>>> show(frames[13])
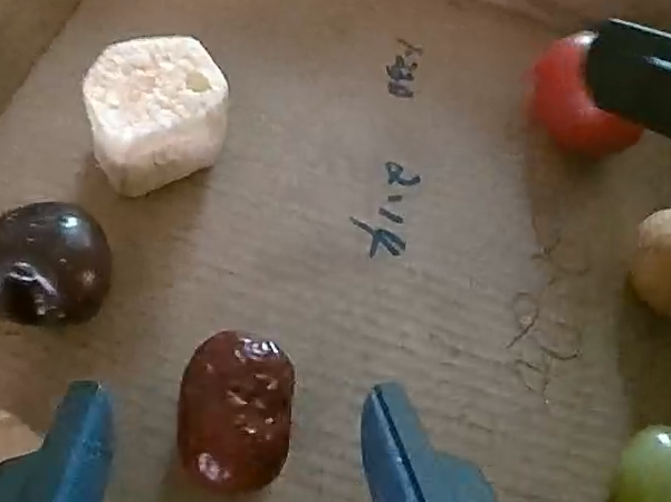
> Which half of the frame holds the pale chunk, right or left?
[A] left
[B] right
A
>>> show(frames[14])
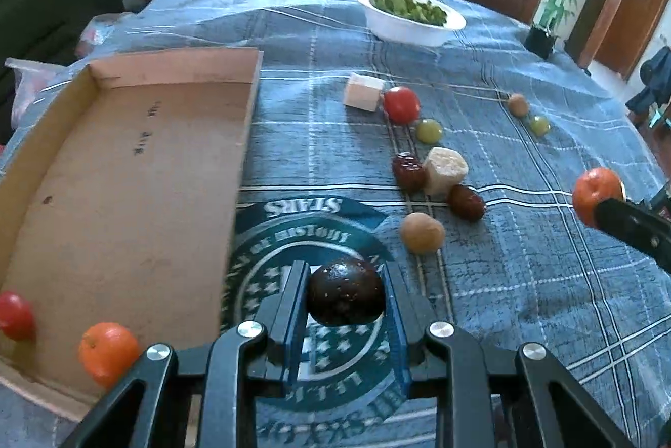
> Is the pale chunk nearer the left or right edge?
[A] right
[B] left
A
